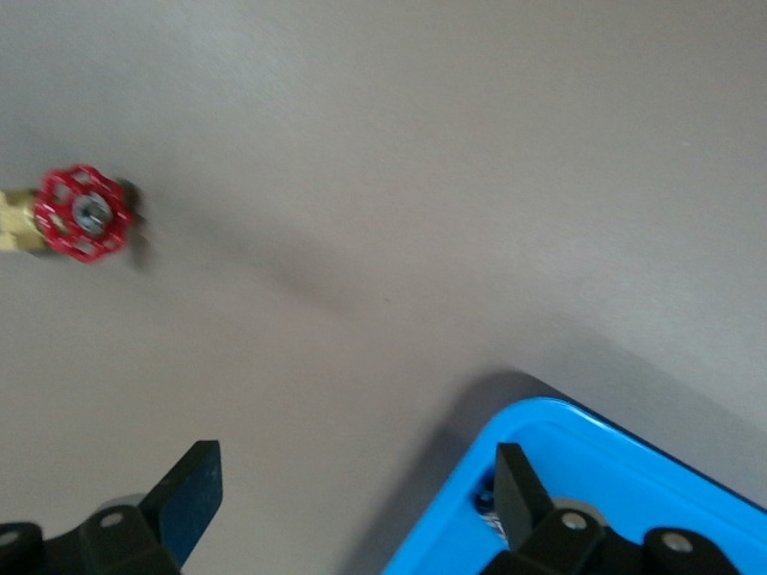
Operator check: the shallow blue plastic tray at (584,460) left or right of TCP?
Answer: Hmm, right.
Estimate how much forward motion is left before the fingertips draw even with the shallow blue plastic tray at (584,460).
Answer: 13.8 cm from the fingertips.
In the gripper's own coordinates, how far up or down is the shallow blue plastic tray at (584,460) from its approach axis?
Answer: Shift 6.2 cm down.
